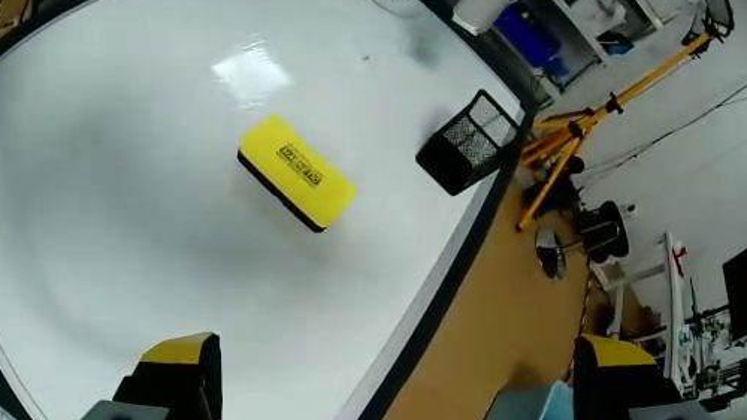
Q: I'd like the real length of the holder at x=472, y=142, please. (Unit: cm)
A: 12.1 cm.
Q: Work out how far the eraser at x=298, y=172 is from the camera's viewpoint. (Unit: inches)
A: 10.2 in.
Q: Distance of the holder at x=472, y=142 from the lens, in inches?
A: 13.4 in.
